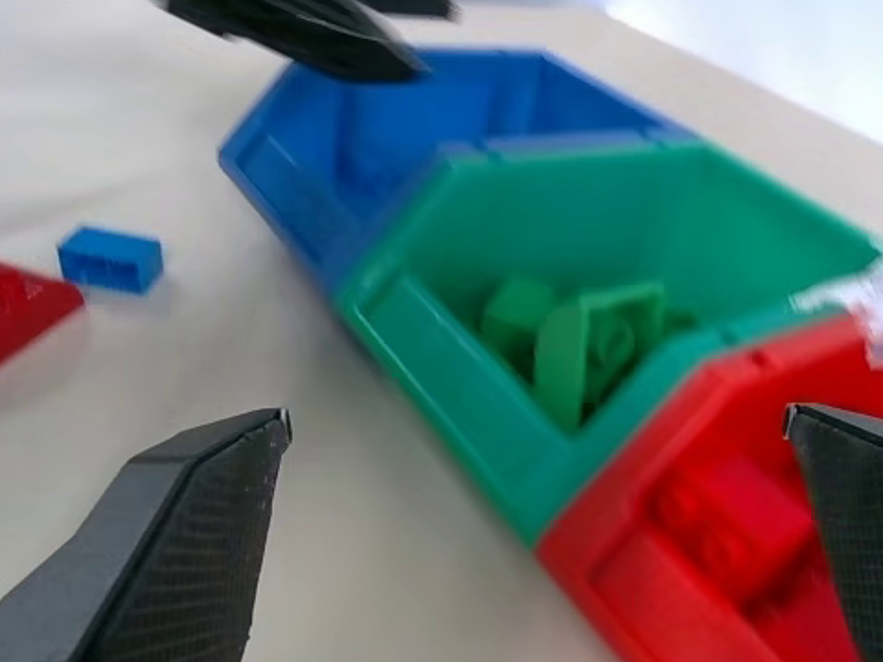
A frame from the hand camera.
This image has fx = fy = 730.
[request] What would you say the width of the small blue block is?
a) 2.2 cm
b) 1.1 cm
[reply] a) 2.2 cm
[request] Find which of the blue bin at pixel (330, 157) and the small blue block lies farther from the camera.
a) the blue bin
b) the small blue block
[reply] a) the blue bin
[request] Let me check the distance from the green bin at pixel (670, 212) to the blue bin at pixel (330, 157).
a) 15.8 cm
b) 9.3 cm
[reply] a) 15.8 cm
